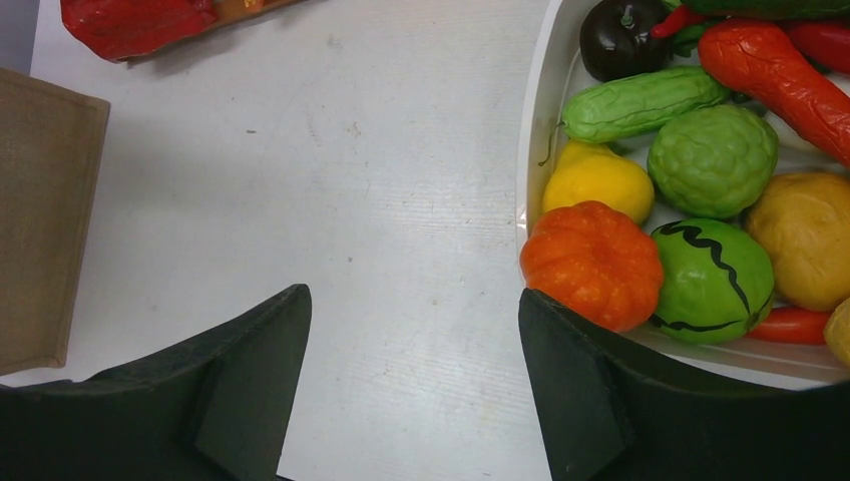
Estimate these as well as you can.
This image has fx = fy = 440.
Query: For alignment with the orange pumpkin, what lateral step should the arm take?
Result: 9.7 cm to the right
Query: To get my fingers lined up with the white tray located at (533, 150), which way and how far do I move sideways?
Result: 8.1 cm to the right
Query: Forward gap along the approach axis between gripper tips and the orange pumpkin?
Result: Roughly 6.1 cm
